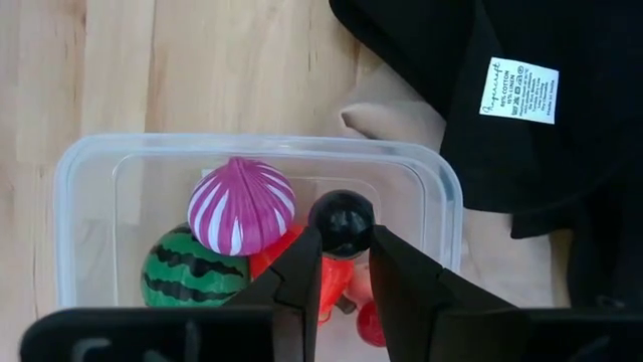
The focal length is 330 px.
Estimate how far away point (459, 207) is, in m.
0.128
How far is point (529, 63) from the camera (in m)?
0.145
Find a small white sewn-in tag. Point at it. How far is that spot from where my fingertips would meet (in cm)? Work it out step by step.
Where the fingertips would meet: at (351, 238), depth ~ 10.9 cm
Small white sewn-in tag: at (517, 91), depth ~ 14.2 cm
Ahead = object depth - fingertip depth = 14.2 - 10.9 = 3.3 cm
Right of the fingertips ~ 7.6 cm
Down from the fingertips ~ -5.8 cm
Distance = sqrt(ahead**2 + right**2 + down**2) = sqrt(3.3**2 + 7.6**2 + (-5.8)**2) = 10.1 cm
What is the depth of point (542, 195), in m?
0.152
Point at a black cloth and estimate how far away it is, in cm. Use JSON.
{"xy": [563, 120], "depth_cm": 15.0}
